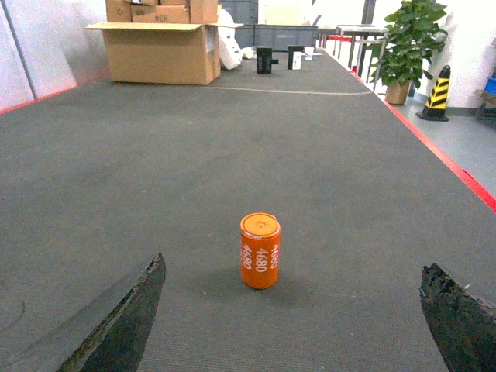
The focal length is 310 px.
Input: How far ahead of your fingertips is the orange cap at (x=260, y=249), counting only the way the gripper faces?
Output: ~18 centimetres
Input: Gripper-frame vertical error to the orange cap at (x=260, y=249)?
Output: down 15 centimetres
